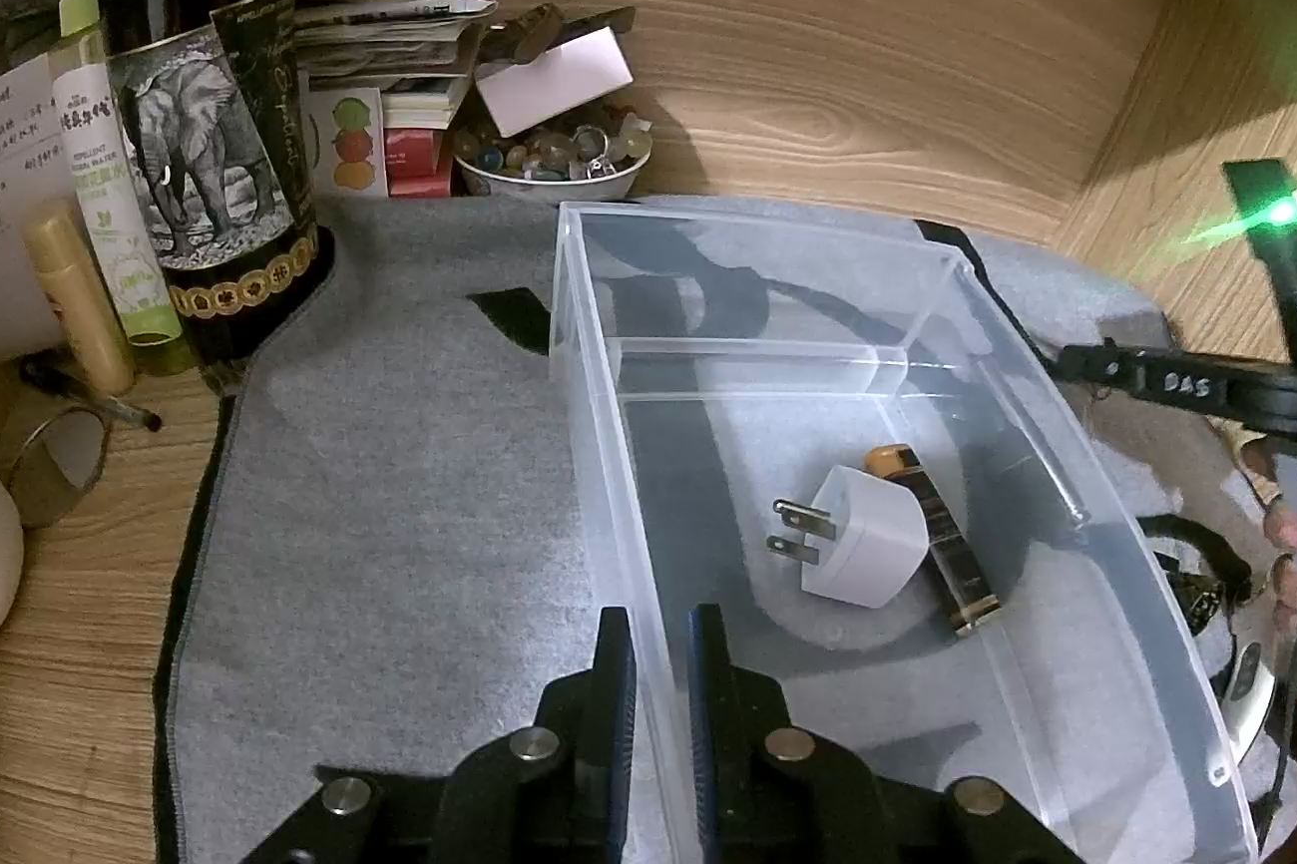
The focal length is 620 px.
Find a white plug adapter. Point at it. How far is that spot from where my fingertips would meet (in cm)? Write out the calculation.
Where the fingertips would meet: pixel (665, 632), depth ≈ 13.1 cm
White plug adapter: pixel (866, 540), depth ≈ 17.4 cm
Forward = object depth − fingertip depth = 17.4 − 13.1 = 4.3 cm
Right of the fingertips ≈ 5.9 cm
Down from the fingertips ≈ -1.5 cm
Straight-line distance = √(forward² + right² + down²) = √(4.3² + 5.9² + (-1.5)²) = 7.5 cm
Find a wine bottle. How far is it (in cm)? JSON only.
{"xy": [256, 228], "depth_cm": 16.7}
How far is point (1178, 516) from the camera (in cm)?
26.8
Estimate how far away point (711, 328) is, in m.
0.234
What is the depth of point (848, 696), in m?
0.181
